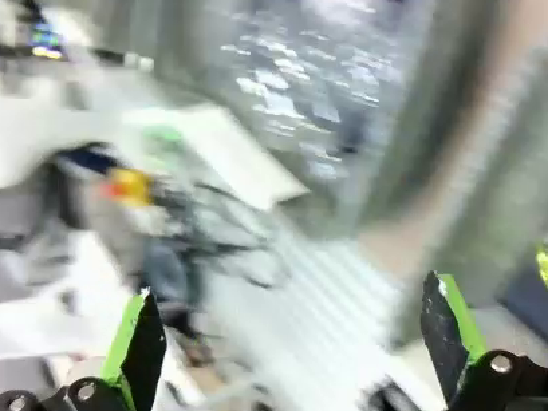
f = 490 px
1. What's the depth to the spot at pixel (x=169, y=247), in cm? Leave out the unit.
89.7
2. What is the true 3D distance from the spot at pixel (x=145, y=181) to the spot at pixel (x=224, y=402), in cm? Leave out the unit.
44.1
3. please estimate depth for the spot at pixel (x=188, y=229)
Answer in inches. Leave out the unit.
34.2
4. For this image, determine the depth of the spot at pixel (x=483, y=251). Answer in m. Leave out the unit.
0.302
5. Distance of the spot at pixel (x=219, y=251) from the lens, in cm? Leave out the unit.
84.2
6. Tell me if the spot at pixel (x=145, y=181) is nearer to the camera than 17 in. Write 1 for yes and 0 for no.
0
